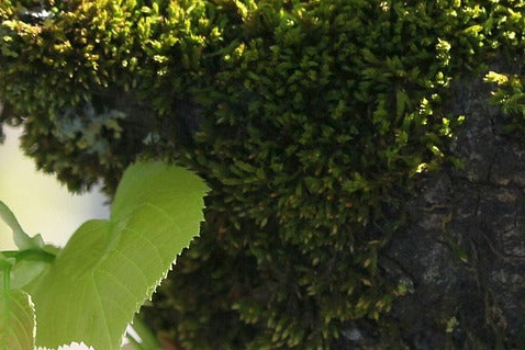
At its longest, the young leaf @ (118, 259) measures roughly 0.04m.
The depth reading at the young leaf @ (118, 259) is 0.27m.
